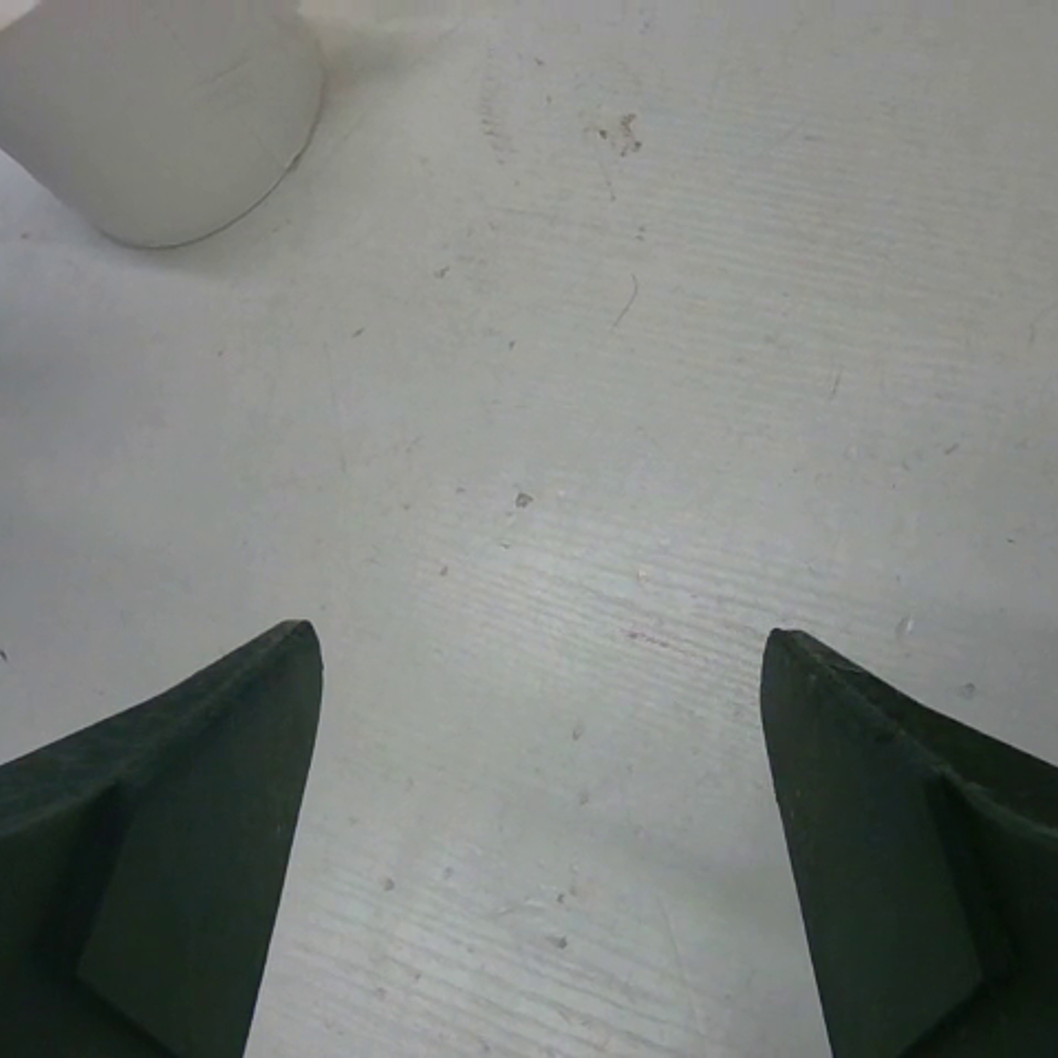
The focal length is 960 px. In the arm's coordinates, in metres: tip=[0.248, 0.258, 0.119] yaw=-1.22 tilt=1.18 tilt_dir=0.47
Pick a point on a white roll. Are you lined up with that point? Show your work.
White roll: at (146, 98)
Spot straight below the gripper: (660, 719)
Error right in the image ≈ -0.143 m
Error up in the image ≈ 0.184 m
Image right, in the arm's axes = (cos(yaw), sin(yaw)) = (cos(-1.22), sin(-1.22)) = (0.344, -0.939)
Image up, in the arm's axes = (-sin(yaw), cos(yaw)) = (0.939, 0.344)
Move = error right × image right + error up × image up = -0.143 × (0.344, -0.939) + 0.184 × (0.939, 0.344) = (0.124, 0.198) m
New position = tip + move = (0.248, 0.258) + (0.124, 0.198) = (0.372, 0.456) m
Distance to move = √(0.124² + 0.198²) = 0.234 m
Lined up (within 0.02 m)? 0.234 ≥ 0.02, so no
